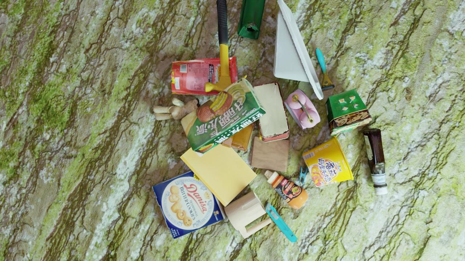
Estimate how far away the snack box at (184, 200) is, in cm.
105.4
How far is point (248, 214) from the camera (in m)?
0.984
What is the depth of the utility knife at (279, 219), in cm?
104.8
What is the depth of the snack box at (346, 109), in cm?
98.8
